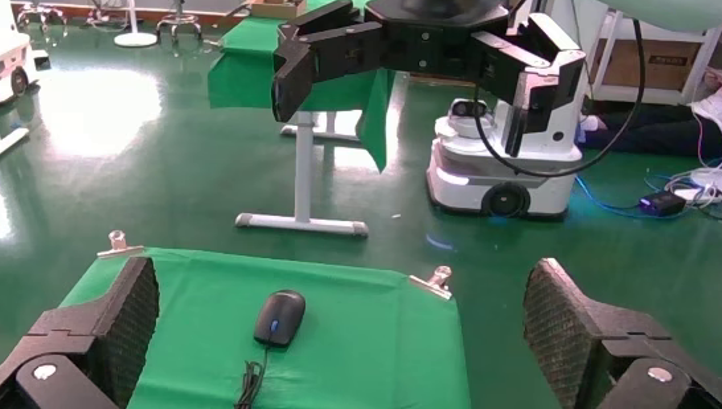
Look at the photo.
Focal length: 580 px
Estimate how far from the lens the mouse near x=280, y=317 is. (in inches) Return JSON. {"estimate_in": 30.9}
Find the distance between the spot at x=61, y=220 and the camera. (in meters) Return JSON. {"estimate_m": 2.385}
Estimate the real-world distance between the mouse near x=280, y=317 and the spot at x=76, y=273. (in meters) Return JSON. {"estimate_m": 1.625}
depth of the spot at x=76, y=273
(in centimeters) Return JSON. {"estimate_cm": 208.2}
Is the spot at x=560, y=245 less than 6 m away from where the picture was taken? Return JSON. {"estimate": true}
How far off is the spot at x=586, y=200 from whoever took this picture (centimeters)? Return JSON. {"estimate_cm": 276.7}
